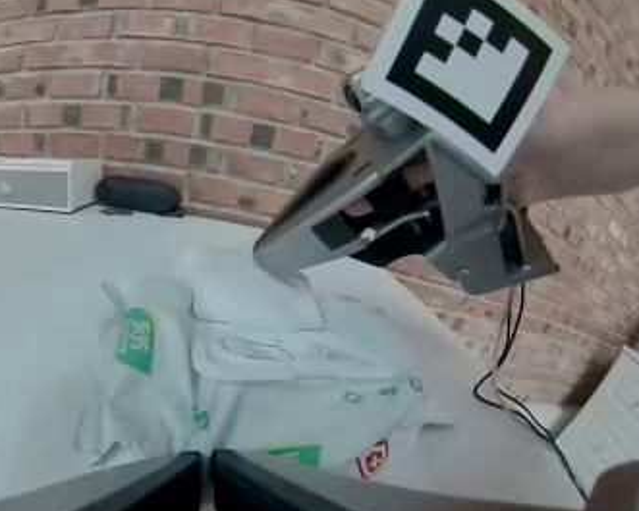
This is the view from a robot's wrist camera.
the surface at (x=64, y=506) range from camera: 3.4 cm
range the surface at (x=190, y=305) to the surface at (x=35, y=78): 61.7 cm
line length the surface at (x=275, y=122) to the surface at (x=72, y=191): 37.1 cm
